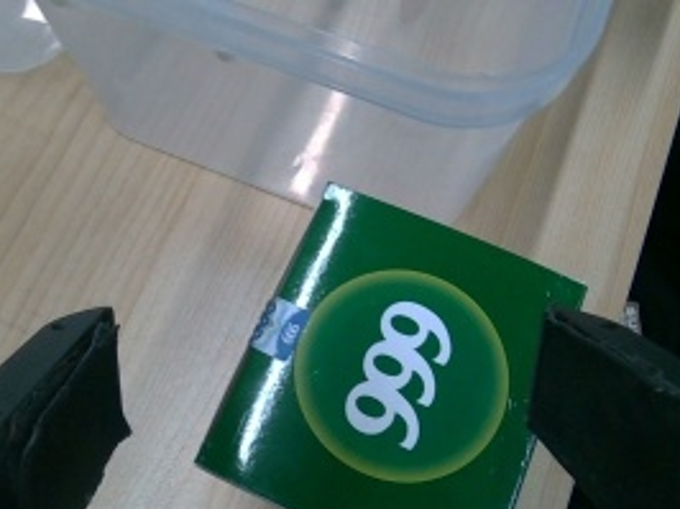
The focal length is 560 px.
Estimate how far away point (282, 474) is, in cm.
13.6
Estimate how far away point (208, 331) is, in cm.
22.6
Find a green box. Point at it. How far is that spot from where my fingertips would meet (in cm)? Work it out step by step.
Where the fingertips would meet: pixel (316, 344), depth ≈ 11.4 cm
Green box: pixel (369, 430), depth ≈ 13.7 cm
Ahead = object depth - fingertip depth = 13.7 - 11.4 = 2.3 cm
Right of the fingertips ≈ 1.5 cm
Down from the fingertips ≈ 2.3 cm
Distance = sqrt(ahead^2 + right^2 + down^2) = sqrt(2.3^2 + 1.5^2 + 2.3^2) = 3.6 cm
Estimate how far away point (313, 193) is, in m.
0.226
